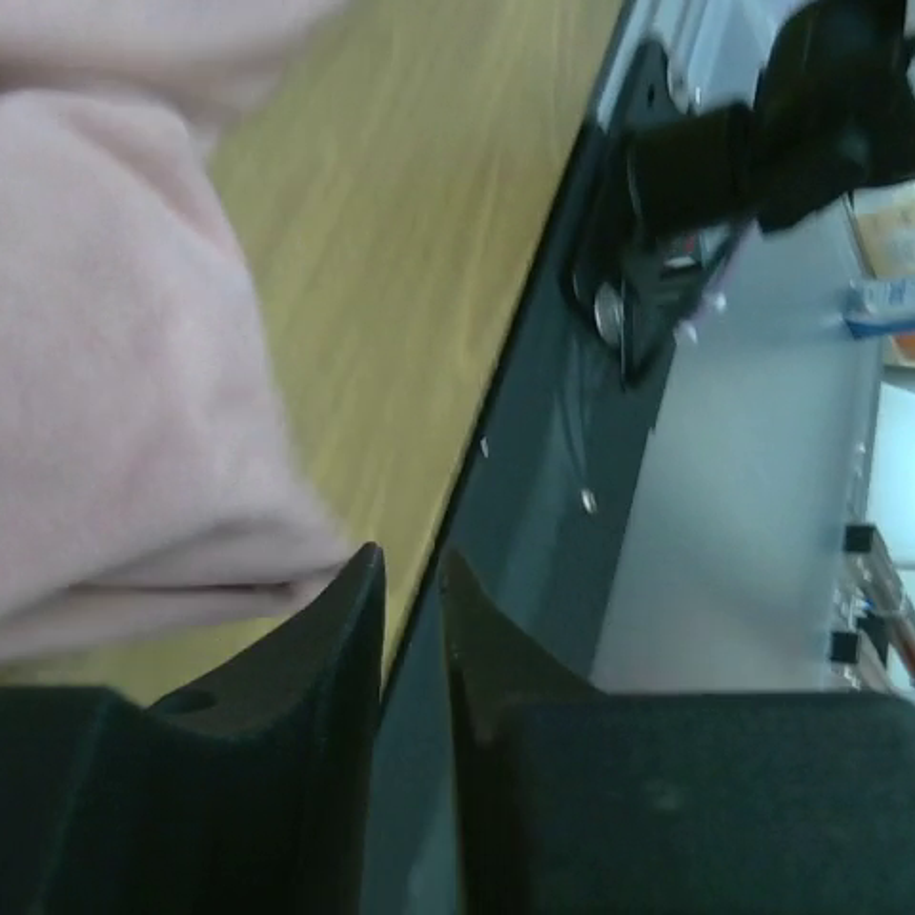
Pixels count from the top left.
<question>Would the hand remain short of the pink fabric at x=60, y=467 following a 80mm forward move along its axis? Answer yes or no.</question>
<answer>No</answer>
<question>I need to line up with the pink fabric at x=60, y=467. How far sideways? I need it in mm. Reply in plain English.</question>
<answer>That's 90mm to the left.</answer>
